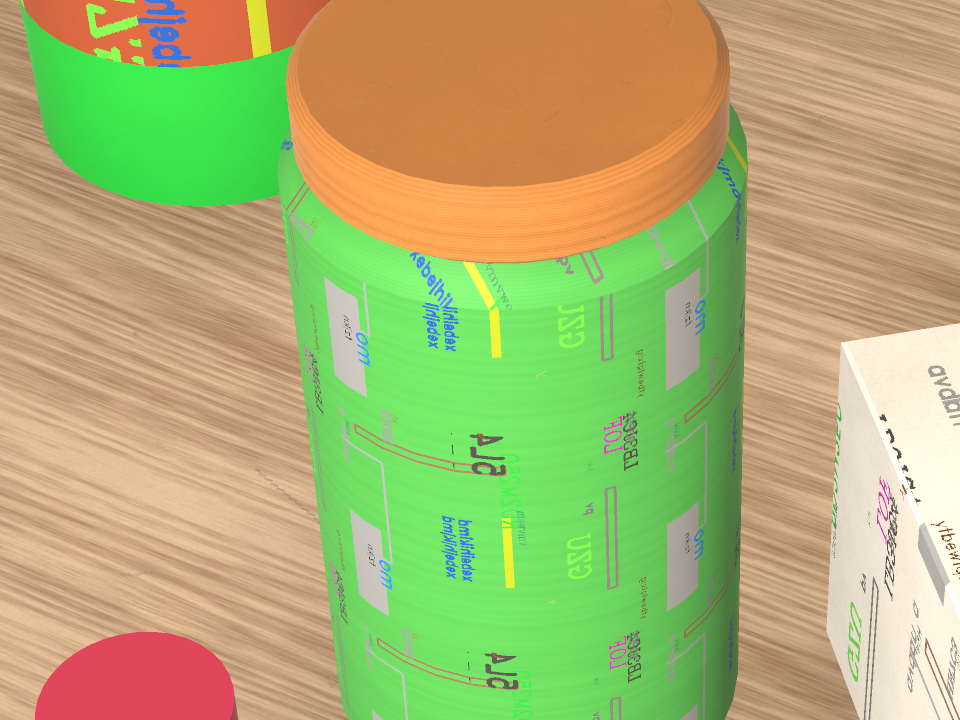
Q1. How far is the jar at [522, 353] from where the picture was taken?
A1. Approximately 43.8 centimetres.

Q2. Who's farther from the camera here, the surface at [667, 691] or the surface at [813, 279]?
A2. The surface at [813, 279].

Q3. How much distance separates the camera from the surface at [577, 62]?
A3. Approximately 44.5 centimetres.

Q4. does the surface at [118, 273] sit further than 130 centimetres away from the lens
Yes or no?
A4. No.

